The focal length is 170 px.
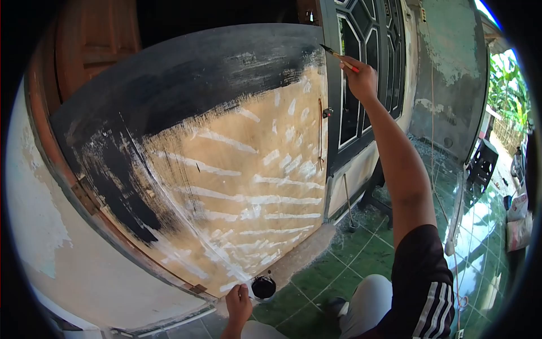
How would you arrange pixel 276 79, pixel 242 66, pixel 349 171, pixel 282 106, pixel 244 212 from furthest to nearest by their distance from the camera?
1. pixel 349 171
2. pixel 244 212
3. pixel 282 106
4. pixel 276 79
5. pixel 242 66

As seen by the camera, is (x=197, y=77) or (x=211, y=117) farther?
(x=211, y=117)

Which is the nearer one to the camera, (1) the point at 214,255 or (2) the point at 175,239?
(2) the point at 175,239

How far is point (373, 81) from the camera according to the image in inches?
13.13

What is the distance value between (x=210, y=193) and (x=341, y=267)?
3.020 ft

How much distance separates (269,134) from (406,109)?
1996 mm

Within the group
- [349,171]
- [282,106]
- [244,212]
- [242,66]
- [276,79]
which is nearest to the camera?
[242,66]

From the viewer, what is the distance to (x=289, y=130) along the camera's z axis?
21.48 inches

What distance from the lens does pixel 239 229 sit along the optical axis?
0.624 meters

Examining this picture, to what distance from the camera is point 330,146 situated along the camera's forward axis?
0.781 metres

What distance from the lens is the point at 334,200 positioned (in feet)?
3.394

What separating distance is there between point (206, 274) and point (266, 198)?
1.433 ft

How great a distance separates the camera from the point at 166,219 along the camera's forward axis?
0.406m

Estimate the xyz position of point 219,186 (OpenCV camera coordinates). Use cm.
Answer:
(-14.8, 4.3, 47.9)

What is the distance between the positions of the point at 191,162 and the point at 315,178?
0.556m

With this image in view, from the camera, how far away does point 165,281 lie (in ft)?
1.595

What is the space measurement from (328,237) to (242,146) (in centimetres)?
91.4

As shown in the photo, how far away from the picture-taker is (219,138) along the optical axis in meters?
0.410

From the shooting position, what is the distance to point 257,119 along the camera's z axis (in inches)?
17.86

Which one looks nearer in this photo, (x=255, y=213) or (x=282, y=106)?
(x=282, y=106)

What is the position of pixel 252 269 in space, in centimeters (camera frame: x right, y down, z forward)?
(-10.6, 53.4, 84.1)

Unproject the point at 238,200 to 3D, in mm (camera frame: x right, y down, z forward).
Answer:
(-108, 91, 548)

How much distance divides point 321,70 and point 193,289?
3.427ft
